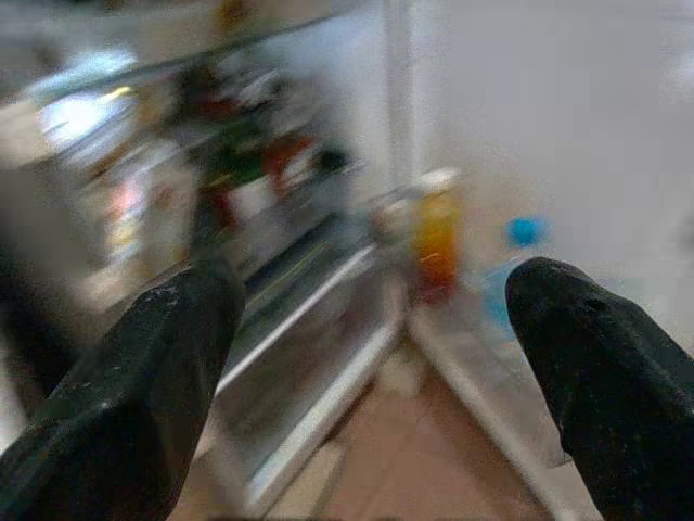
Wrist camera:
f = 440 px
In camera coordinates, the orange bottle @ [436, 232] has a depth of 0.555m.
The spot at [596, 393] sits 0.070m from the camera.
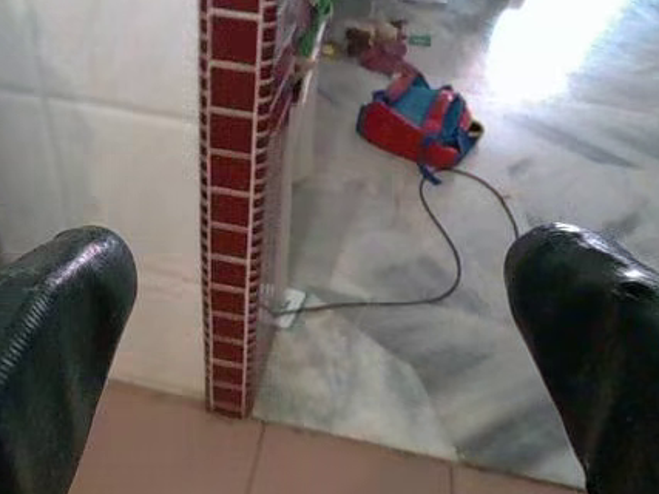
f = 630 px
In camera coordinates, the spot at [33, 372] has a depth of 0.065m.
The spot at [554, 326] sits 0.091m from the camera.
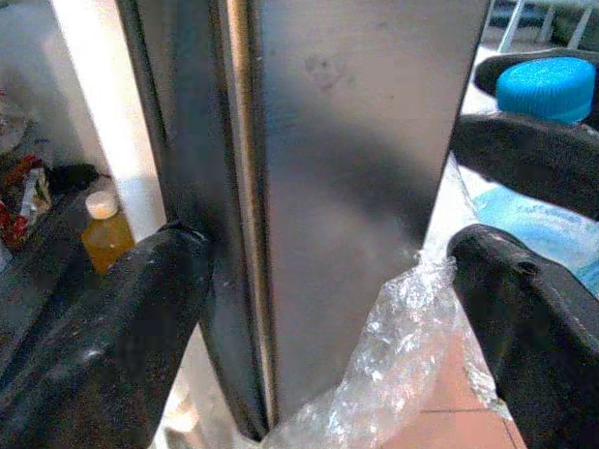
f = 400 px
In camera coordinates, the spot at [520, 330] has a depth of 0.071m.
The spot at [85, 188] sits 0.547m from the camera.
